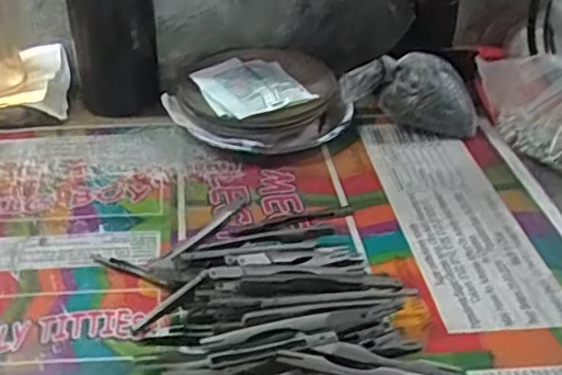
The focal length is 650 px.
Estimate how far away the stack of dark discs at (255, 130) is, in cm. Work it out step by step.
Endpoints: (162, 104), (353, 104)
Real size ≈ 14.7 cm
Size in the image = 353 − 162 = 191 px
Depth = focal length × real size / size in the image = 650 × 14.7 / 191 = 50.0 cm
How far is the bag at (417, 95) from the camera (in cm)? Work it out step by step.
Endpoints: (338, 80), (477, 118)
Real size ≈ 10.7 cm
Size in the image = √((477 − 338)² + (118 − 80)²) = 144 px
Depth = focal length × real size / size in the image = 650 × 10.7 / 144 = 48.3 cm
